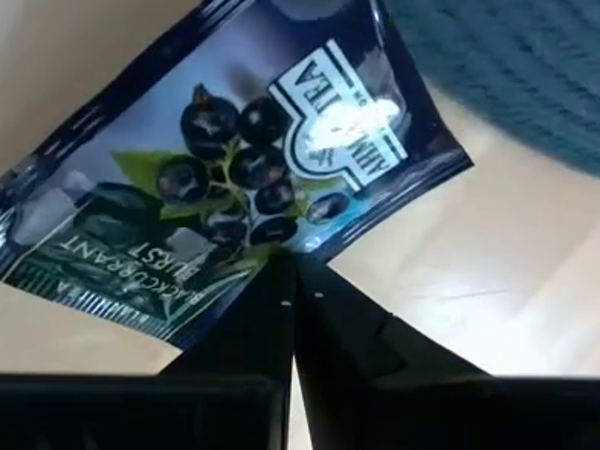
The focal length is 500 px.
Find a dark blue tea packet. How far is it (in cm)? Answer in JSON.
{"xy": [263, 138], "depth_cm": 8.4}
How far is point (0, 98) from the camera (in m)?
0.07
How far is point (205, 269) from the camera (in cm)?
9.8
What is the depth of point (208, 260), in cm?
9.7
